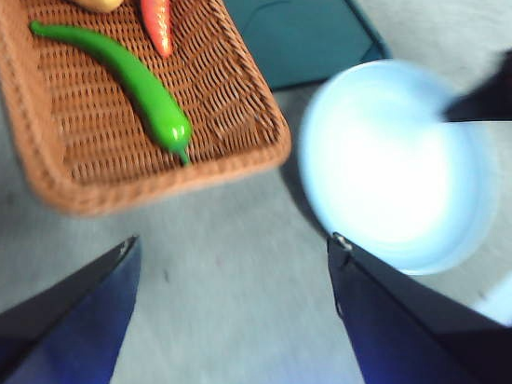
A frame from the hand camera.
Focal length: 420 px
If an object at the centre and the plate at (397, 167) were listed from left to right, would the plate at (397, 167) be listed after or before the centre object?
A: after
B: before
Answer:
A
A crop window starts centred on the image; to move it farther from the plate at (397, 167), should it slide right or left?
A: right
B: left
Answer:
B
